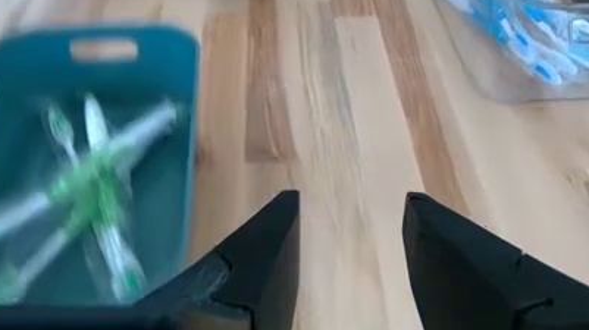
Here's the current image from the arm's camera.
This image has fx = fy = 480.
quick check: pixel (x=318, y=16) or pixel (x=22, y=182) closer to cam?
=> It's pixel (x=22, y=182).
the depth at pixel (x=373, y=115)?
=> About 39.7 cm.
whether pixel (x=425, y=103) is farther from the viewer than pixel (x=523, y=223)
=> Yep.
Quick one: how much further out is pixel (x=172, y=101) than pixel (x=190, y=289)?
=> Approximately 30.9 cm.
